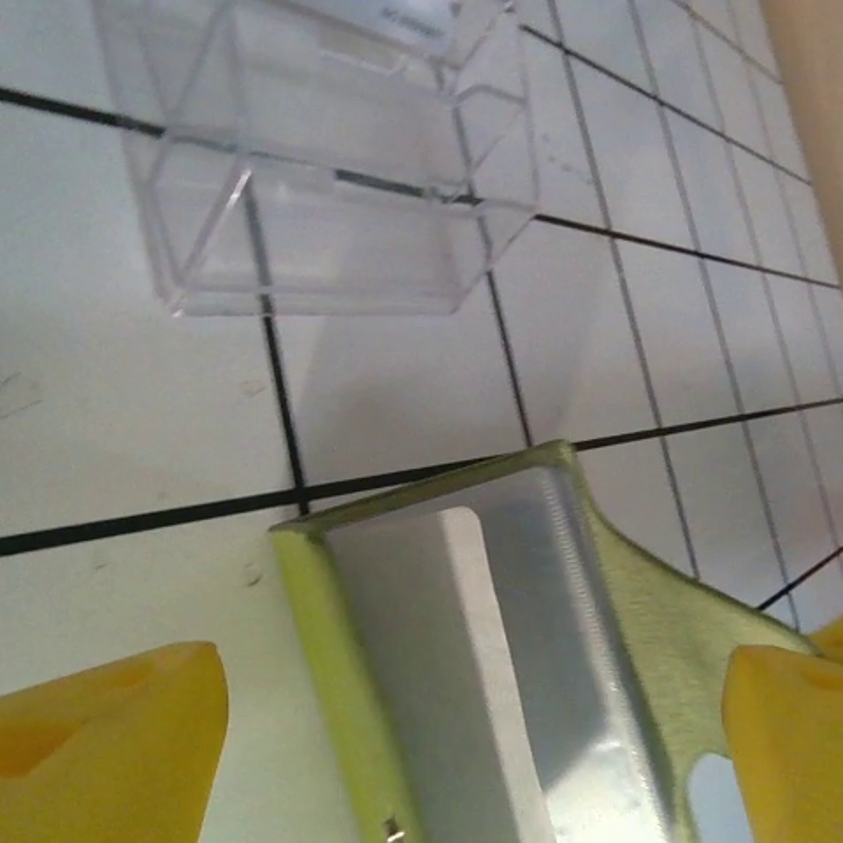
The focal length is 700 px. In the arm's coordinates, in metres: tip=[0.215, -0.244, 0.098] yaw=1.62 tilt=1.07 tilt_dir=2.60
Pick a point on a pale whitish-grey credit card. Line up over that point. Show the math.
Pale whitish-grey credit card: at (424, 30)
Where the gripper would land: (182, 678)
Gap right in the image ~ 0.029 m
Gap up in the image ~ 0.184 m
Image right, in the arm's axes = (cos(yaw), sin(yaw)) = (cos(1.62), sin(1.62)) = (-0.049, 0.999)
Image up, in the arm's axes = (-sin(yaw), cos(yaw)) = (-0.999, -0.049)
Move = gap right * image right + gap up * image up = 0.029 * (-0.049, 0.999) + 0.184 * (-0.999, -0.049) = (-0.185, 0.020) m
New position = tip + move = (0.215, -0.244) + (-0.185, 0.020) = (0.030, -0.224) m
Length of the move = sqrt((-0.185)**2 + 0.020**2) = 0.186 m
Lined up before moving (within 0.02 m)? 0.186 >= 0.02, so no
